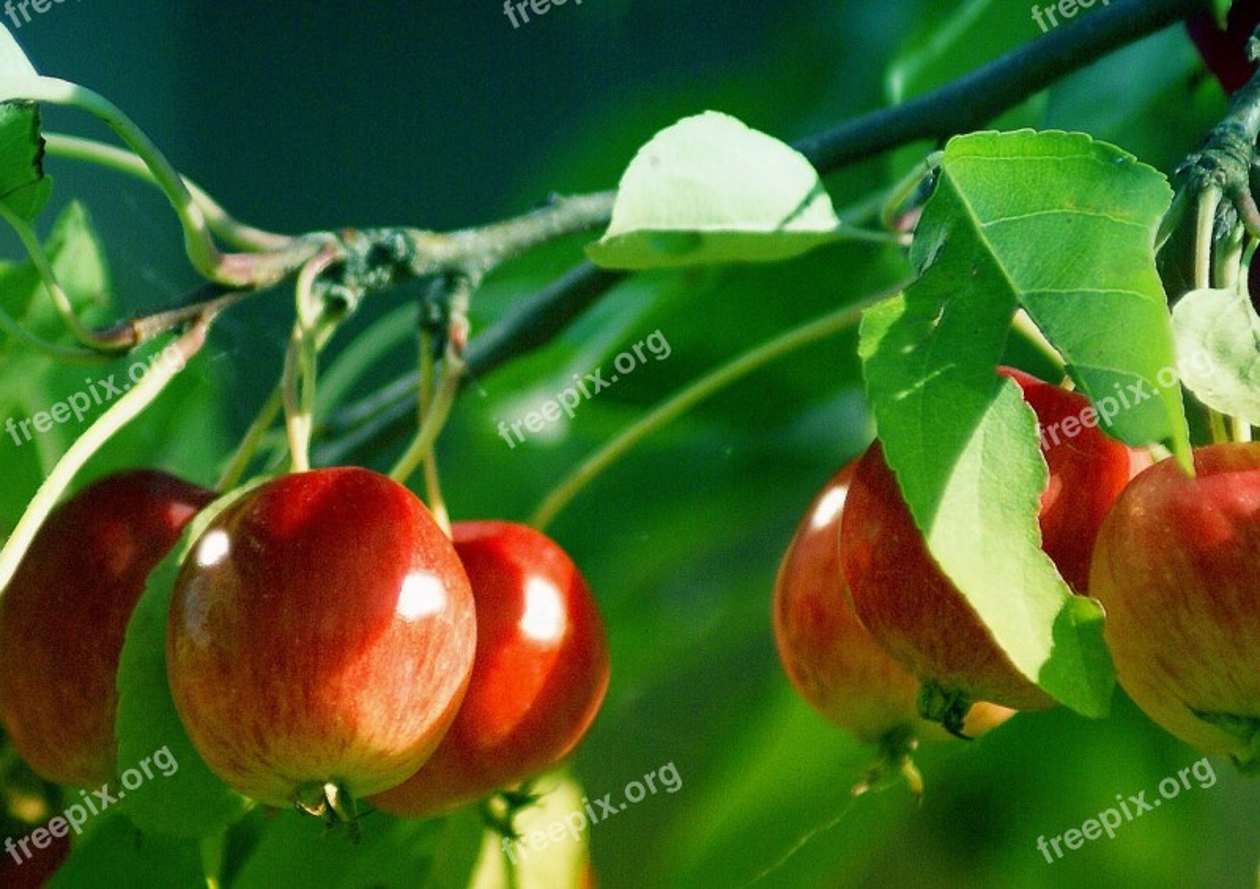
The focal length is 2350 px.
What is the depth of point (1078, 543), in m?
0.261
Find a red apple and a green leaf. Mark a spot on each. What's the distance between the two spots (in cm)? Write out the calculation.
Red apple: pixel (933, 599), depth ~ 25.7 cm
Green leaf: pixel (983, 420), depth ~ 24.3 cm
Offset across the image ~ 2.0 cm
Depth offset = 25.7 - 24.3 = 1.4 cm
Straight-line distance = sqrt(offset across the image**2 + depth offset**2) = sqrt(2.0**2 + 1.4**2) = 2.4 cm
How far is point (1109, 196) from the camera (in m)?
0.243
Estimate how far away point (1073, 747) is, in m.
0.375
